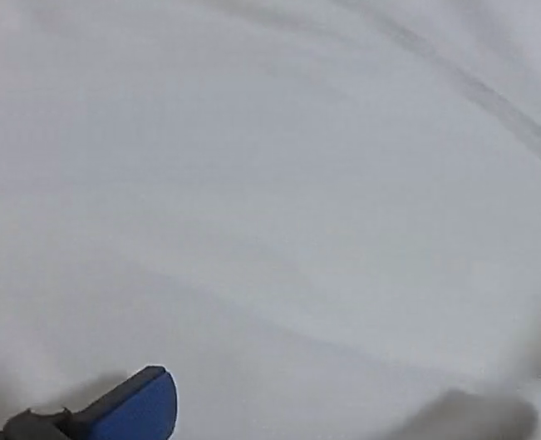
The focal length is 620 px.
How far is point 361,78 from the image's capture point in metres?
0.27

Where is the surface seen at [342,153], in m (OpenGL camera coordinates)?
(0.027, 0.025, -0.236)

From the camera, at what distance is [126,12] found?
11.72 inches

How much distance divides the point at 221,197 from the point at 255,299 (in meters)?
0.04

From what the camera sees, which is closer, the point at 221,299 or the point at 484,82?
the point at 221,299

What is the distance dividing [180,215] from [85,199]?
0.04 m

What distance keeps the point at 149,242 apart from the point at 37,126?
0.266 feet

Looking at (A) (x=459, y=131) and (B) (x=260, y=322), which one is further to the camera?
(A) (x=459, y=131)

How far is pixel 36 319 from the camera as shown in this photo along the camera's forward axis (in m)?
0.19

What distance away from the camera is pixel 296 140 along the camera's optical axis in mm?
241

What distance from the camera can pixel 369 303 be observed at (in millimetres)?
195

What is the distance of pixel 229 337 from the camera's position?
0.19 meters

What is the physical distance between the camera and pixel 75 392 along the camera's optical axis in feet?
0.56

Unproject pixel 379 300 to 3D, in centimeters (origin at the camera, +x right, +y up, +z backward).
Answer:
(3.4, -2.6, -19.5)

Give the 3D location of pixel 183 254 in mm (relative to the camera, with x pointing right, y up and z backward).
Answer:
(-29, -11, -205)

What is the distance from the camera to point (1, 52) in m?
0.28

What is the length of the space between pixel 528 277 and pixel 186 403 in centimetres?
12.1

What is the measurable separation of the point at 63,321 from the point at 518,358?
144 millimetres

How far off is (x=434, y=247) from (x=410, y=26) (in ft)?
0.45

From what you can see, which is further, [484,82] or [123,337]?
[484,82]

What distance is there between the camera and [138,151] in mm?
236
